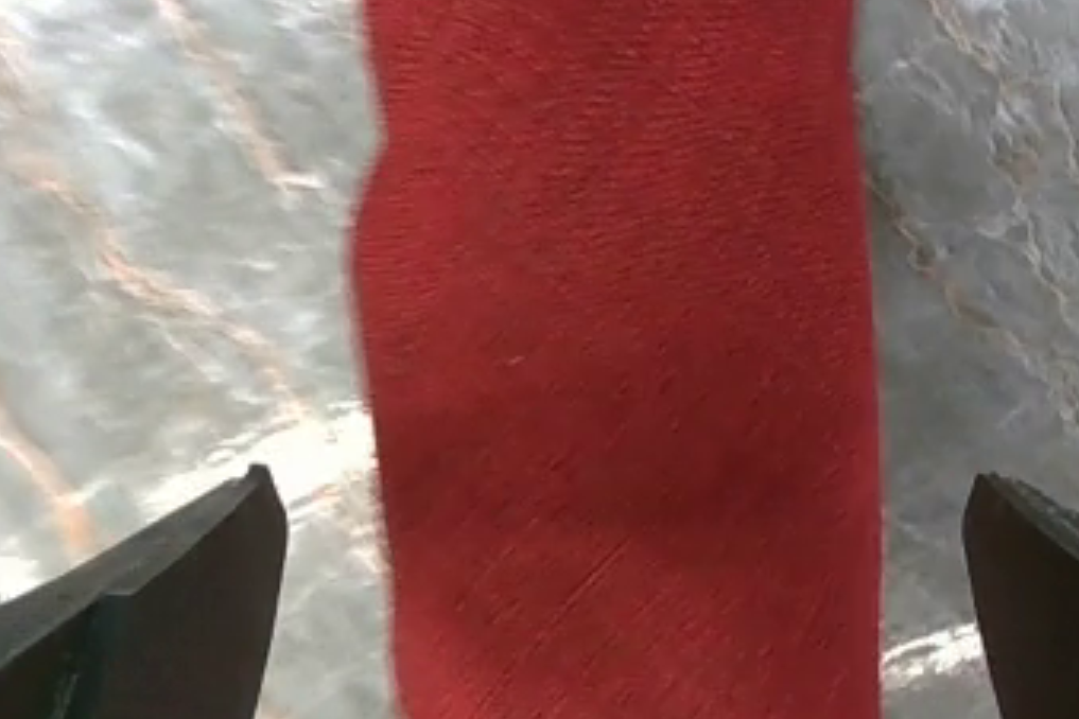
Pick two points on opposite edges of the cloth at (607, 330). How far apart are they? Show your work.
Actual span ≈ 6.6 cm
Edges: (365, 334), (871, 326)
Span in pixels = √((871 - 365)² + (334 - 326)²) = 506 px
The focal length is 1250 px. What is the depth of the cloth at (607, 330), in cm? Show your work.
Distance from the camera = focal length · actual span / span in pixels = 1250 · 6.6 / 506 = 16.3 cm
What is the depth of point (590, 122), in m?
0.149
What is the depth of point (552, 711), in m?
0.160
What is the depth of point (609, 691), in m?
0.160
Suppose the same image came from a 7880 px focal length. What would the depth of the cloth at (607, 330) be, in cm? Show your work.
Distance from the camera = focal length · actual span / span in pixels = 7880 · 6.6 / 506 = 102.8 cm
